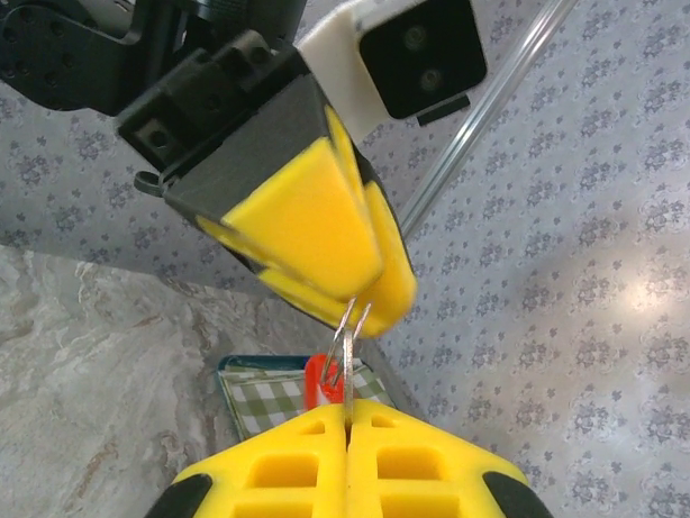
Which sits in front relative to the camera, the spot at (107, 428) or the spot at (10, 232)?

spot at (107, 428)

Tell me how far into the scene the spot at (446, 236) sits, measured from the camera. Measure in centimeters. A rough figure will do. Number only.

87

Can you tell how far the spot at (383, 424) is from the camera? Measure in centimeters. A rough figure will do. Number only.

8

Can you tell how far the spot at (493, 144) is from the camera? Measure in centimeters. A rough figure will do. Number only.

83

